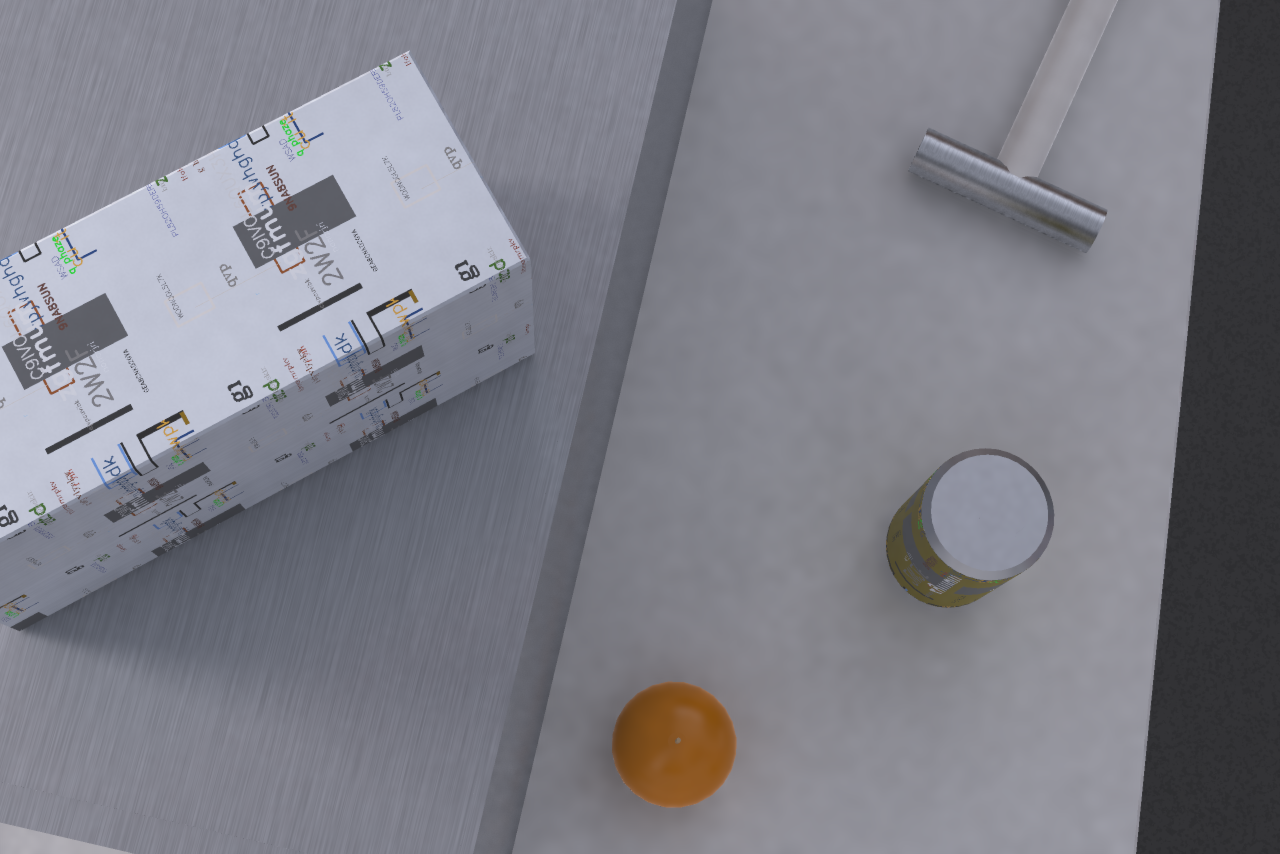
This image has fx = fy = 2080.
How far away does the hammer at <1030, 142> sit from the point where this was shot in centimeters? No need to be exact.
116 cm or so.
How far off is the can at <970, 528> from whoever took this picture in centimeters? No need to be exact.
Maybe 102 cm.
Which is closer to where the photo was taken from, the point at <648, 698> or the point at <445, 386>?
The nearer one is the point at <445, 386>.
